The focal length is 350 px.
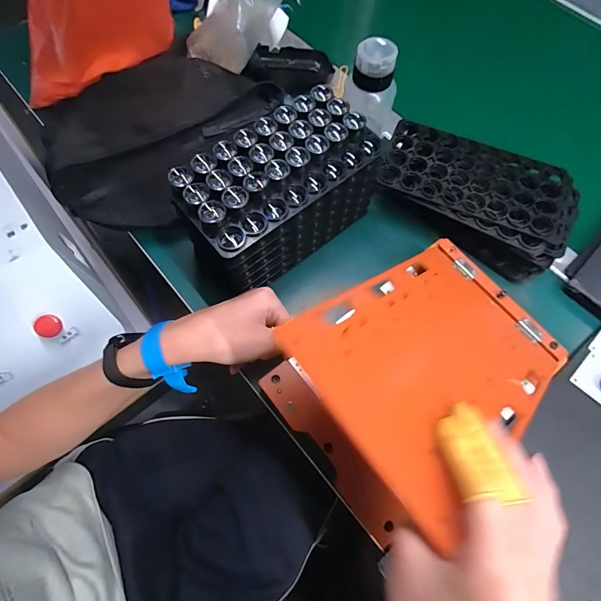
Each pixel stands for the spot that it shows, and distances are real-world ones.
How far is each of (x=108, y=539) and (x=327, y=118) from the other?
0.53 meters

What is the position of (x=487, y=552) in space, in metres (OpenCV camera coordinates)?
(0.093, 0.125, 0.170)

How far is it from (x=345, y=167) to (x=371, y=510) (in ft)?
1.00

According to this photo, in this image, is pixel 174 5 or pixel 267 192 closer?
pixel 267 192

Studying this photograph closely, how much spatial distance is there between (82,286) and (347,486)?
1.350ft

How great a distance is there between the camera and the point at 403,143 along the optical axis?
1.369 feet

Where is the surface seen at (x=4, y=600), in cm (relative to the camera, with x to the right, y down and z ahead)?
(-23.6, 24.0, 27.6)

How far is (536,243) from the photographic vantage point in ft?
1.18

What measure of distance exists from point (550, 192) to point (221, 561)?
0.55 m

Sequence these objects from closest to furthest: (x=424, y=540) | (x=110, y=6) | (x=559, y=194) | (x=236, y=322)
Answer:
(x=424, y=540), (x=236, y=322), (x=559, y=194), (x=110, y=6)

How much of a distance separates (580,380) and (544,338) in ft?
0.22

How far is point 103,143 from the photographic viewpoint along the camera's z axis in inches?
16.50

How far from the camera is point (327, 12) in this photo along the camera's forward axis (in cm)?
76.7

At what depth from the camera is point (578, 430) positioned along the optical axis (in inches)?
13.29

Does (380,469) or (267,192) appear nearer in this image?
(380,469)

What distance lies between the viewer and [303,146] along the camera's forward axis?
0.32 metres

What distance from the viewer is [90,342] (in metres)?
0.48

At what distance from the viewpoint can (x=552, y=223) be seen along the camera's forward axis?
1.204 feet

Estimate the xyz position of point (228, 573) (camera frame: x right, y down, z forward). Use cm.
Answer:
(-8.1, 30.4, 38.4)

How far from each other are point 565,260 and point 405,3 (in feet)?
2.21

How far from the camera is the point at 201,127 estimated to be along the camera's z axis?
1.429ft

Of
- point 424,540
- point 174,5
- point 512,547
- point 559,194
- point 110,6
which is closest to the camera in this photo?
point 512,547

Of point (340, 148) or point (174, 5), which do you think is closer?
point (340, 148)
